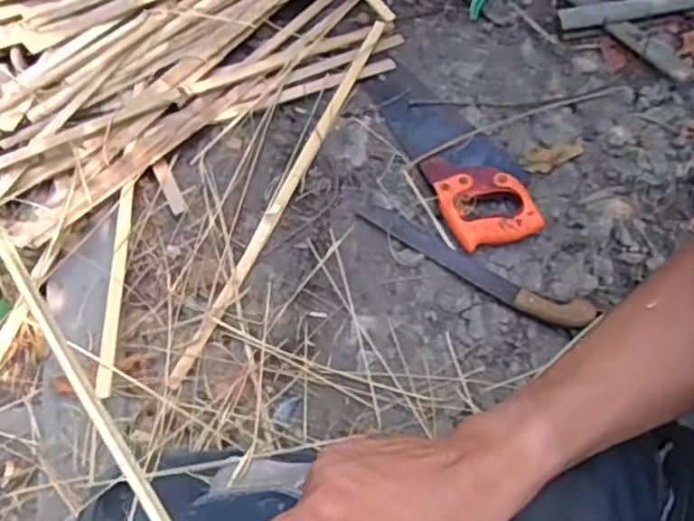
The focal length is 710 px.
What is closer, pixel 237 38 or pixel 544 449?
pixel 544 449

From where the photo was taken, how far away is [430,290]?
89.1cm

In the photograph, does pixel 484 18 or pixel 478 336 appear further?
pixel 484 18

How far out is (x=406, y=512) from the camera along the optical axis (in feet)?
1.125

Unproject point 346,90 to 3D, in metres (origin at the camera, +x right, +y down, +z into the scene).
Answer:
(-0.001, -0.244, 1.020)

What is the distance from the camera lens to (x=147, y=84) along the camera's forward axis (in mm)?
1030

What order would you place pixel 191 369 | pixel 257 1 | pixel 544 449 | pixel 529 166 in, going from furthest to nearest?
pixel 257 1, pixel 529 166, pixel 191 369, pixel 544 449

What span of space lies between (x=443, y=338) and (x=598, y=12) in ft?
1.867

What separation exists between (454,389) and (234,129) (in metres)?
0.470

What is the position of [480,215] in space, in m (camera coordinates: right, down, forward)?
(0.174, -0.058, 0.923)

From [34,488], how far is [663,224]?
2.706ft

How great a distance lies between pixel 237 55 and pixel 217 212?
10.08 inches

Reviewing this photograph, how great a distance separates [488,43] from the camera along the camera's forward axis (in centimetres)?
105.1

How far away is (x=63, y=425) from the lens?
813mm

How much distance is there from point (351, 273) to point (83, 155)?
1.292 feet

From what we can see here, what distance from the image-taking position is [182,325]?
885 mm

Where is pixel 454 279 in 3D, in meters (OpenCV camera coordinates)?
(0.134, 0.024, 0.889)

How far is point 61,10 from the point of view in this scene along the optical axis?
1.033 m

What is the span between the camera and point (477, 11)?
3.570 ft

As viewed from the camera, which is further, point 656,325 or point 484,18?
point 484,18

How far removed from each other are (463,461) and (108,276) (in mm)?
618

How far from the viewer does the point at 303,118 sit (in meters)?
1.021

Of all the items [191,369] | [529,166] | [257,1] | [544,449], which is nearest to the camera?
[544,449]
